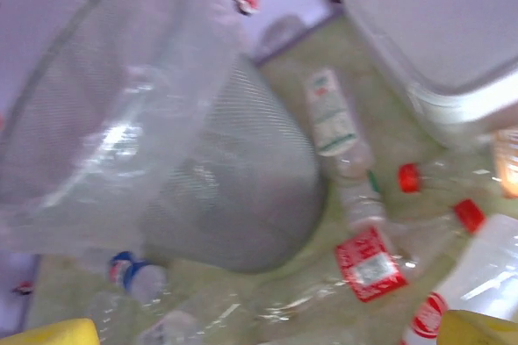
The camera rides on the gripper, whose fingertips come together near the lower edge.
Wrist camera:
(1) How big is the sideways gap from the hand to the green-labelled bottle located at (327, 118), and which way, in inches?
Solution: right 2.9 inches
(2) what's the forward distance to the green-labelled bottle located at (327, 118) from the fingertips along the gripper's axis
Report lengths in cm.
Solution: 32.3 centimetres
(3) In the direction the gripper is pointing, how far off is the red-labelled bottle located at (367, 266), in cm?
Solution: 18.2 centimetres
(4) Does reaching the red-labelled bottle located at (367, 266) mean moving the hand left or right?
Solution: right
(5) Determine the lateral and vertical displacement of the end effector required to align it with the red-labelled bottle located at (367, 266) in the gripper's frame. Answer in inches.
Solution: right 3.7 inches / down 4.4 inches
